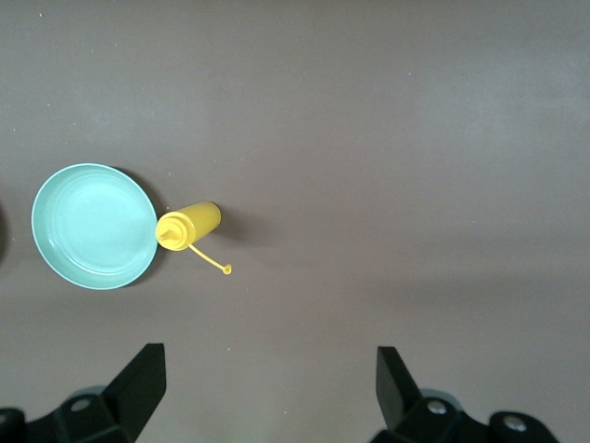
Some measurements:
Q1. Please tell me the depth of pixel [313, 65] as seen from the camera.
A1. ~52.6 cm

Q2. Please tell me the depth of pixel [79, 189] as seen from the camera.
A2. ~56.3 cm

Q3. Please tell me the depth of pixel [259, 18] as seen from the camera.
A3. ~51.8 cm

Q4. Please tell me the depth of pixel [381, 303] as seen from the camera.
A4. ~58.3 cm

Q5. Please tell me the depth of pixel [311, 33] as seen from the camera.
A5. ~51.8 cm

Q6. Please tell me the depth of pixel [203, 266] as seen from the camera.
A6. ~58.4 cm

